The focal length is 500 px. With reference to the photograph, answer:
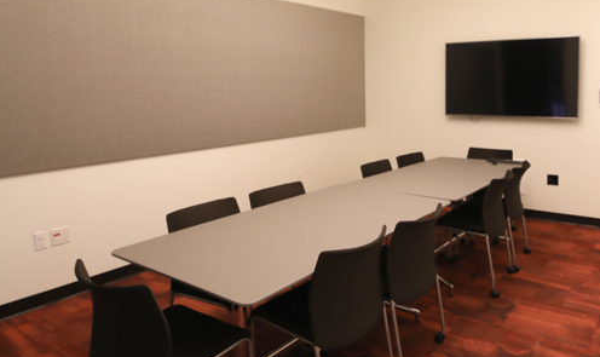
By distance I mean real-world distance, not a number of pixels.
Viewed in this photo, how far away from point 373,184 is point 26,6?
8.87 ft

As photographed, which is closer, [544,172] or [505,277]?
[505,277]

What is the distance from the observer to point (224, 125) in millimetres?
5077

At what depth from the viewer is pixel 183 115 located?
185 inches

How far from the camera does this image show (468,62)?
5.81 meters

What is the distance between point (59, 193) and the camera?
389 cm

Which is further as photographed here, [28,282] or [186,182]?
[186,182]

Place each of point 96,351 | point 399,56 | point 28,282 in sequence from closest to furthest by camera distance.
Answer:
1. point 96,351
2. point 28,282
3. point 399,56

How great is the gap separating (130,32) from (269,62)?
1.62 m

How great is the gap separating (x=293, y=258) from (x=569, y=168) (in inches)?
166

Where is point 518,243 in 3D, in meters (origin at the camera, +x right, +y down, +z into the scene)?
(2.13, 0.64, 4.65)

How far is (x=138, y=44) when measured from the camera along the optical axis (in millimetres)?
4333

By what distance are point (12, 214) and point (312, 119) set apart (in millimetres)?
3410

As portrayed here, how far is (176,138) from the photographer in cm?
466

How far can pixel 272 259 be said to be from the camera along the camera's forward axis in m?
2.28

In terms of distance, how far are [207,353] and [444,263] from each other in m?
2.77

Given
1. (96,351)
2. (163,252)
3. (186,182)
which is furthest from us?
(186,182)

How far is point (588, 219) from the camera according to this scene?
5147mm

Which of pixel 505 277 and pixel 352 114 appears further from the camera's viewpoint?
pixel 352 114

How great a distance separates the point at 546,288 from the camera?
11.8 ft

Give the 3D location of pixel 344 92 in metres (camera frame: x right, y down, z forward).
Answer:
(0.59, -1.09, 6.54)

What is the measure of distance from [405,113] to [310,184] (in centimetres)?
163

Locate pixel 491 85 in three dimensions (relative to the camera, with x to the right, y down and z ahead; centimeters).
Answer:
(220, -106, 564)
